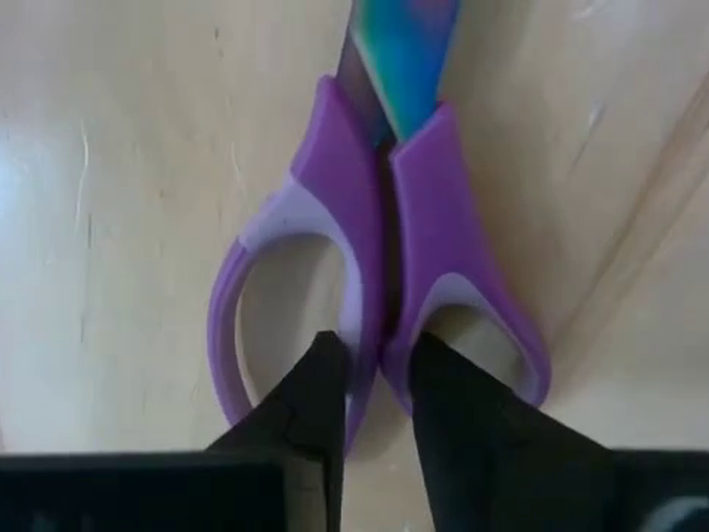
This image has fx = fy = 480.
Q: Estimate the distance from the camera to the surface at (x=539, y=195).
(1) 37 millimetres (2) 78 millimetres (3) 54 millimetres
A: (2)
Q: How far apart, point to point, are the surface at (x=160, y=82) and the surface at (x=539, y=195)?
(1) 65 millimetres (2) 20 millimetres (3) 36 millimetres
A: (1)
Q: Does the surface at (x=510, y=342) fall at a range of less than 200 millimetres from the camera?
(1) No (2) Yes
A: (2)
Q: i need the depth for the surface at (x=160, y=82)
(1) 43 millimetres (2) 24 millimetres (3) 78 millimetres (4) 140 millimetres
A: (3)
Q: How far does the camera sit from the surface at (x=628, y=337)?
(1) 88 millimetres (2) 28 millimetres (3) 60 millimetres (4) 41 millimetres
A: (1)
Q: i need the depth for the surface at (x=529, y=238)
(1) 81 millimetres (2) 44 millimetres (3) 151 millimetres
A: (1)
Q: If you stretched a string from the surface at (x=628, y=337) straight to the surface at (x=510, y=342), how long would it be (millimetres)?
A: 20 millimetres
